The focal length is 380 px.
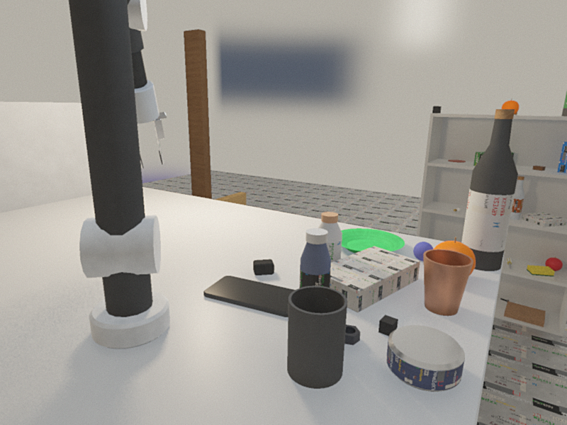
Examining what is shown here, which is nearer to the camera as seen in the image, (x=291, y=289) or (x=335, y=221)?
(x=291, y=289)

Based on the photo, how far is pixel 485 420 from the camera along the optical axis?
1440 mm

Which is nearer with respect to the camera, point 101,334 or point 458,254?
point 101,334

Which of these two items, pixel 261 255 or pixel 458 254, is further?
pixel 261 255

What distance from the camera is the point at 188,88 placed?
2066mm

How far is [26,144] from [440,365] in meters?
1.194

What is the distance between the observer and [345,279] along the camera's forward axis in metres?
0.605

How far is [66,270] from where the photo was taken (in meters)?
0.711

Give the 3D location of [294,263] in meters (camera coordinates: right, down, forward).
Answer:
(0.022, 0.101, 0.759)

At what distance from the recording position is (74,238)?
878mm

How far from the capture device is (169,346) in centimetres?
49.3

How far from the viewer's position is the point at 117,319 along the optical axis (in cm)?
48.8

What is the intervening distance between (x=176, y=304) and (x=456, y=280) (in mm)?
419

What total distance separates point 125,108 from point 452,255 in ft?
1.674

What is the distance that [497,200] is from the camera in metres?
0.697

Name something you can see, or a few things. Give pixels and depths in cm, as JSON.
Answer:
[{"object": "bottle", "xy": [492, 197], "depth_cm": 69.8}, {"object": "plate", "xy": [370, 239], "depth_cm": 88.5}, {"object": "cube", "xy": [388, 325], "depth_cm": 51.7}, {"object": "ball", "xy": [421, 249], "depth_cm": 76.0}]

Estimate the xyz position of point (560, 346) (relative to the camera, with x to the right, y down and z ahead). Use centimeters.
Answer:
(137.3, 66.6, 189.5)

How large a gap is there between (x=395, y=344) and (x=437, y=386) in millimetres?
59
